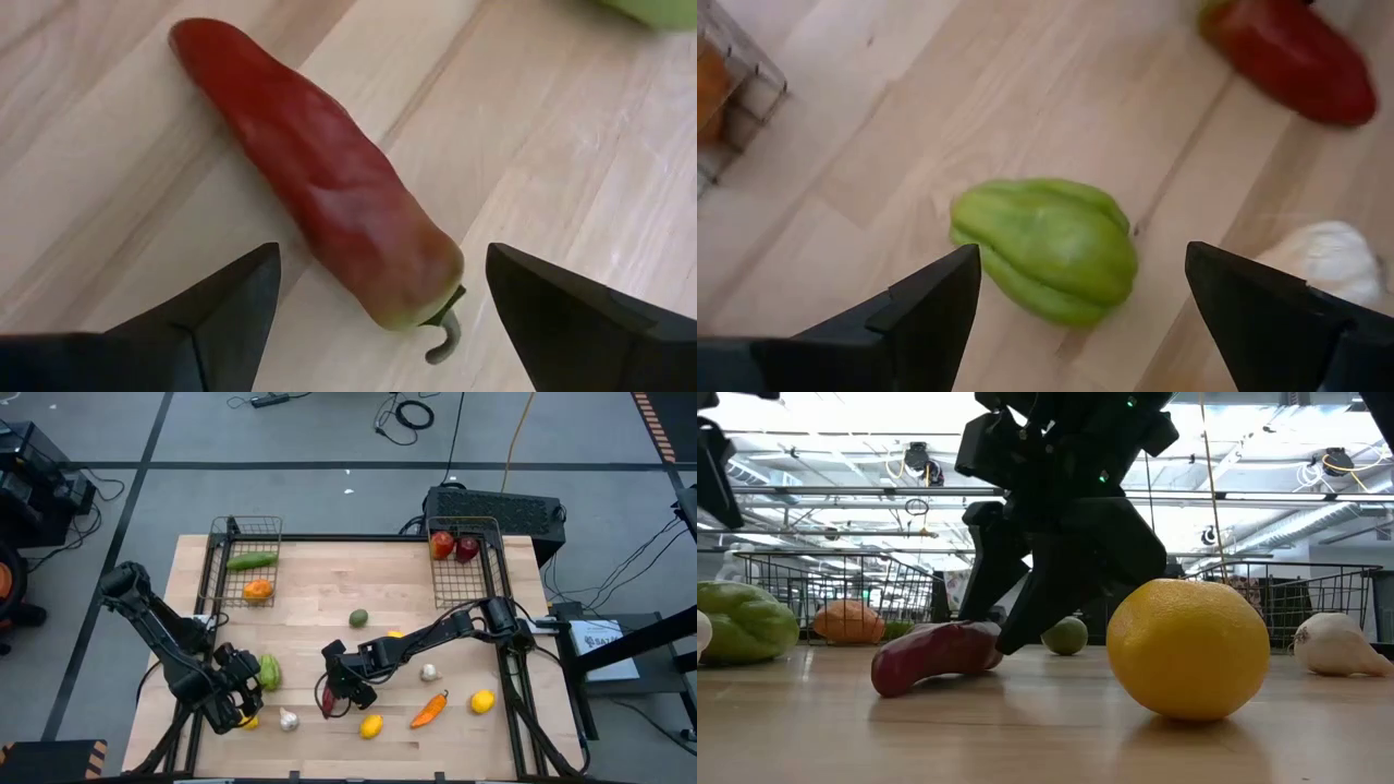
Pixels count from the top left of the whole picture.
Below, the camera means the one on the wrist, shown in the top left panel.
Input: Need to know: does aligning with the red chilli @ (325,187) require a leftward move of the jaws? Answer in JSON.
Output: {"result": true}
